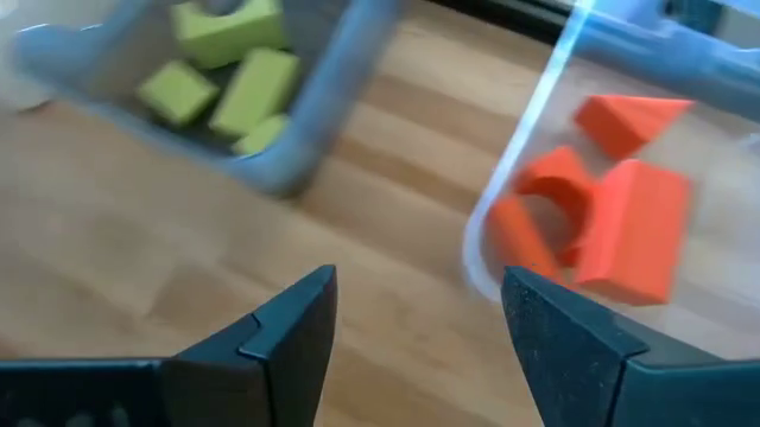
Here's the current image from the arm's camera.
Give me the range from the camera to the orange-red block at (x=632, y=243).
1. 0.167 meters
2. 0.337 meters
1.
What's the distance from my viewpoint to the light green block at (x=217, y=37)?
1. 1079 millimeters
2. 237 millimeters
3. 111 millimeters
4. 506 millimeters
2.
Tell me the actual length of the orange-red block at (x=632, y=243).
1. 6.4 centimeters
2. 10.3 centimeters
1.
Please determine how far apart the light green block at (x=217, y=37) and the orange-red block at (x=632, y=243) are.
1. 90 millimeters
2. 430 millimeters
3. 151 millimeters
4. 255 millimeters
4.
